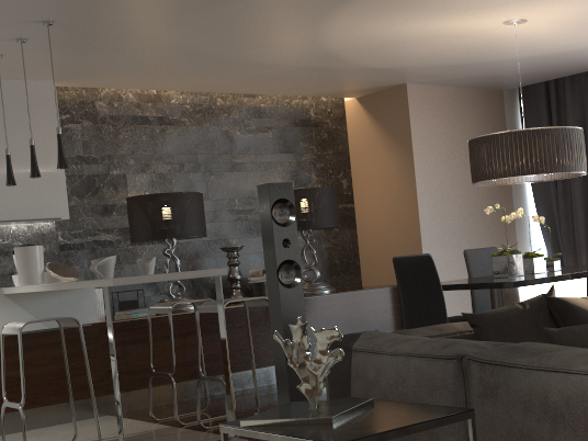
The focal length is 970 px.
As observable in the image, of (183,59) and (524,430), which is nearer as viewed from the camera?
(524,430)

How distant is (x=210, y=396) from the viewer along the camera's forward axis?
777cm

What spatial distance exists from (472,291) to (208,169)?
2692 millimetres

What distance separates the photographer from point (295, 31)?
21.3 feet

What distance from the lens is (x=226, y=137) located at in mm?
8826

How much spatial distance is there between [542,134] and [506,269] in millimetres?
917

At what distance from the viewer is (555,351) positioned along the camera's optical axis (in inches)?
103

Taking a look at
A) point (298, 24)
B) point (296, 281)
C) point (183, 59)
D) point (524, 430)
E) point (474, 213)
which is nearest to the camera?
point (524, 430)

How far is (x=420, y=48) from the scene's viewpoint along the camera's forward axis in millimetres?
7270

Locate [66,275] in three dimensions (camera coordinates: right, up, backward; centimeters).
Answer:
(-161, -41, -734)

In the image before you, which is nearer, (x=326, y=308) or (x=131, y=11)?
(x=131, y=11)

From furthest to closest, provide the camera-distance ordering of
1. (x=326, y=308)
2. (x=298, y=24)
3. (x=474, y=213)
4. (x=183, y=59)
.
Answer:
(x=474, y=213)
(x=326, y=308)
(x=183, y=59)
(x=298, y=24)

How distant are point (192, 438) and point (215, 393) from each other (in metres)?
1.89

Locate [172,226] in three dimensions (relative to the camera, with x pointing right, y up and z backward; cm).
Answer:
(-92, -5, -782)

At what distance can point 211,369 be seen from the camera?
7.77m

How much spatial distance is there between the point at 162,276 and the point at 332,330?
2.90 metres

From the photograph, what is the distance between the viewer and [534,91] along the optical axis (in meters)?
9.58

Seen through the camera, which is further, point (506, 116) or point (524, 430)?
point (506, 116)

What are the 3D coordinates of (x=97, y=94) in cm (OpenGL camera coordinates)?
(-155, 100, -825)

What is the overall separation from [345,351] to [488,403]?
3.31 feet

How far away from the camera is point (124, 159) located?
27.3 feet

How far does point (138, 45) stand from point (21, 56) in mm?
772

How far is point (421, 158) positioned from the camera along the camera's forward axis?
8.76m
